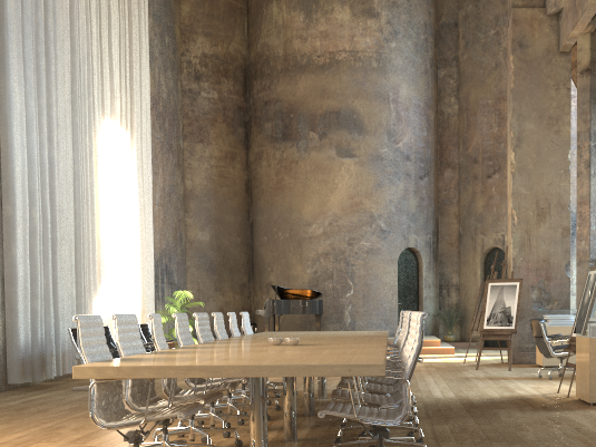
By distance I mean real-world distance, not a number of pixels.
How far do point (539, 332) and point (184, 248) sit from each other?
13.0 metres

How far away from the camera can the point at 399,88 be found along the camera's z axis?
25337 mm

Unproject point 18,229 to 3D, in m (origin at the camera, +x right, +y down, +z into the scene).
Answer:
(-3.70, 0.12, 13.67)

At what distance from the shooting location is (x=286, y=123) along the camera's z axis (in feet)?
83.5

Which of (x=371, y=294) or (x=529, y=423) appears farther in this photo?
(x=371, y=294)

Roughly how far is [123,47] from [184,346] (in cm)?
1231

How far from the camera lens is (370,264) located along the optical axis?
971 inches

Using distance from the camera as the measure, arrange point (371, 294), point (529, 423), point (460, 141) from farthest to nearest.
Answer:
point (460, 141)
point (371, 294)
point (529, 423)

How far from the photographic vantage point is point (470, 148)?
1019 inches

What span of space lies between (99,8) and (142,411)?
1300 centimetres

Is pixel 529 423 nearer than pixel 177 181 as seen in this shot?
Yes

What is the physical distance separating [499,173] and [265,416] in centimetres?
2002

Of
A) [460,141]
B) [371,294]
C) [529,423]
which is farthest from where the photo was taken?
[460,141]

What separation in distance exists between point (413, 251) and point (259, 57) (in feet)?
20.8

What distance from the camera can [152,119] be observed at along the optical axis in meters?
22.3

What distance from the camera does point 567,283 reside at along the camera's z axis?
58.3ft

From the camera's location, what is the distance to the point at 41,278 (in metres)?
14.4

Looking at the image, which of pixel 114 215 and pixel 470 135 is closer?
pixel 114 215

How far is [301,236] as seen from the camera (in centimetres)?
2500

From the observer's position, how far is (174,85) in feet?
81.2

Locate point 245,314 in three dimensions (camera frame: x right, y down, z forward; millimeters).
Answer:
(-630, 1105, 11932)

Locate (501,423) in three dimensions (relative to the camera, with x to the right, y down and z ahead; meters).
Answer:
(1.83, 1.78, 8.57)

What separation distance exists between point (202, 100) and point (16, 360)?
1336 centimetres
